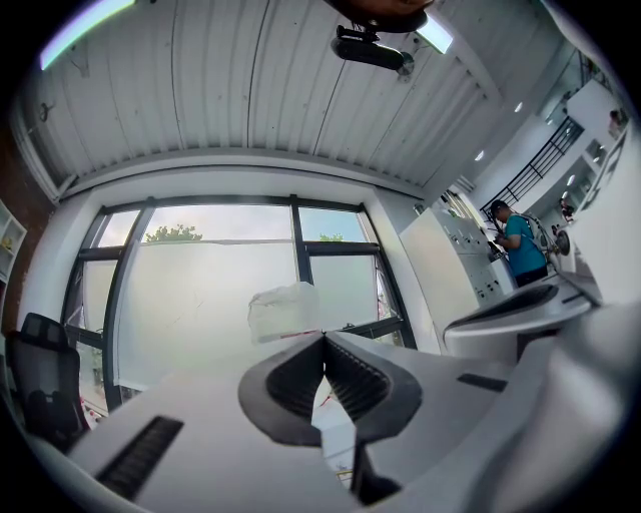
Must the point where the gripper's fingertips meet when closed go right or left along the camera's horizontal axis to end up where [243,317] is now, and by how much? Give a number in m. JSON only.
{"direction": "left", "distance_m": 0.568}

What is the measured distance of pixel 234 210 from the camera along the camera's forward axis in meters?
1.40

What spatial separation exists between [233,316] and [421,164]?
2.86 m

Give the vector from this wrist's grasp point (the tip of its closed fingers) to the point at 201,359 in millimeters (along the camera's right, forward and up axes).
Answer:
(-826, 652, -652)

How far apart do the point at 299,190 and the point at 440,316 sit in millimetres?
1761

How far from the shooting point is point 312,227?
156.0cm

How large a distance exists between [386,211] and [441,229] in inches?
27.55

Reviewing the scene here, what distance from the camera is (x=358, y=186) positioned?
65.19 inches

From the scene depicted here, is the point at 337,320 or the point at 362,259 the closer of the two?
the point at 337,320

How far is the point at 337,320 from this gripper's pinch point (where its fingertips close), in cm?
118.1

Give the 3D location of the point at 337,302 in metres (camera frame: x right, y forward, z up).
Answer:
(0.143, 1.266, -0.388)

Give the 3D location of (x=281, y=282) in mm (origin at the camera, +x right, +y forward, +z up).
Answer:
(-315, 1204, -203)

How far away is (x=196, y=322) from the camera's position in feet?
2.84

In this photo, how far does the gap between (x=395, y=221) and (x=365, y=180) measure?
64.7cm

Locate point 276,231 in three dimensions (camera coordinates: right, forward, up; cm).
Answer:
(-42.1, 141.9, 24.6)

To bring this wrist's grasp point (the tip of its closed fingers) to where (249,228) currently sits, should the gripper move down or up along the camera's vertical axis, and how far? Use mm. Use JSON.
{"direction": "up", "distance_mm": 325}

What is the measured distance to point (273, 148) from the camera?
1363mm

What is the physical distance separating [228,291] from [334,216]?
1334mm

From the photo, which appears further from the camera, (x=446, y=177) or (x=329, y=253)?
(x=446, y=177)

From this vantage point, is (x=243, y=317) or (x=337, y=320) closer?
(x=243, y=317)

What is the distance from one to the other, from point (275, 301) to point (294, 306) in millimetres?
67

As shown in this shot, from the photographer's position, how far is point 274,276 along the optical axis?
1.21 meters

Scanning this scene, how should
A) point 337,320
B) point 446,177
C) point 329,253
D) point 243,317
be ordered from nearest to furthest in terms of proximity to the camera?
1. point 243,317
2. point 337,320
3. point 329,253
4. point 446,177

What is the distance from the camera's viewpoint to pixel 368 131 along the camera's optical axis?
1.33m

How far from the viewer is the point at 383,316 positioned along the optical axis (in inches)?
54.90

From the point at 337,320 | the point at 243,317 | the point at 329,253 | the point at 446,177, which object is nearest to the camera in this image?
the point at 243,317

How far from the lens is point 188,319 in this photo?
2.796 feet
